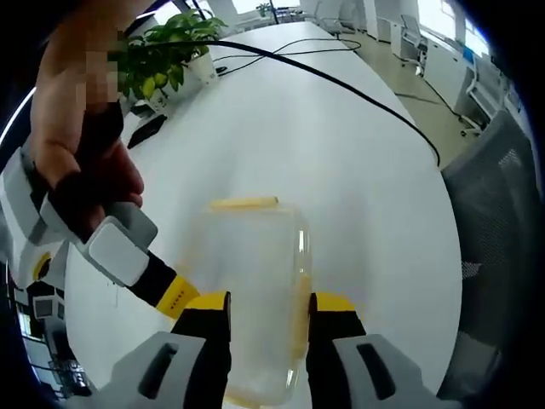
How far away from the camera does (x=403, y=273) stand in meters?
0.149

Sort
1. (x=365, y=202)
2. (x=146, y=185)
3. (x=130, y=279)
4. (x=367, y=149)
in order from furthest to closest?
(x=146, y=185) > (x=367, y=149) > (x=365, y=202) > (x=130, y=279)

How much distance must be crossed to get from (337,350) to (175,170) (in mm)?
349

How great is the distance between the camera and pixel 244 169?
25.7 cm

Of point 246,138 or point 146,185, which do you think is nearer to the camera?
point 246,138

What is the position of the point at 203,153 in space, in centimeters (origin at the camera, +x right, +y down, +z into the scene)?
(-11.8, -10.3, 29.8)

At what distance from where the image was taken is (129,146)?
0.445 metres

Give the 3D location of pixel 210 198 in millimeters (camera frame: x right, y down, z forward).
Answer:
(-85, -19, 251)

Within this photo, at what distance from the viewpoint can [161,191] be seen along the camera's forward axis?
0.292 metres

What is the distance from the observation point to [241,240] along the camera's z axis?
21.3 cm

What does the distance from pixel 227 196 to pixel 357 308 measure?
21.3cm

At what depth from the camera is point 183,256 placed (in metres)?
0.224

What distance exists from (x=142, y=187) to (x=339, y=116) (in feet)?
0.975

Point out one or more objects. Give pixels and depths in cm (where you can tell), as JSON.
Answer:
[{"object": "clear plastic food container", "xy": [251, 265]}, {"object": "white table", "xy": [281, 145], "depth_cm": 25.8}, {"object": "grey mesh chair", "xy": [502, 196]}, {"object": "black cable", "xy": [341, 83]}, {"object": "potted plant", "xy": [166, 51]}]

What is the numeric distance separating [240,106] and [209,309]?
0.378 meters

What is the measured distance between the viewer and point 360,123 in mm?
242

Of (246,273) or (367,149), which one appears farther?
(367,149)

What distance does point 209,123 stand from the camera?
33.8 centimetres
